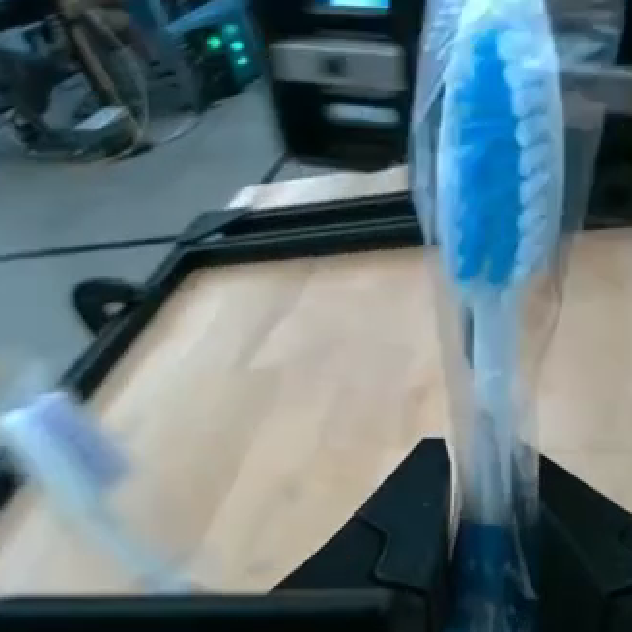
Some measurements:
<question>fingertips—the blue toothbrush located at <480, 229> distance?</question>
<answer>approximately 0.049 meters</answer>
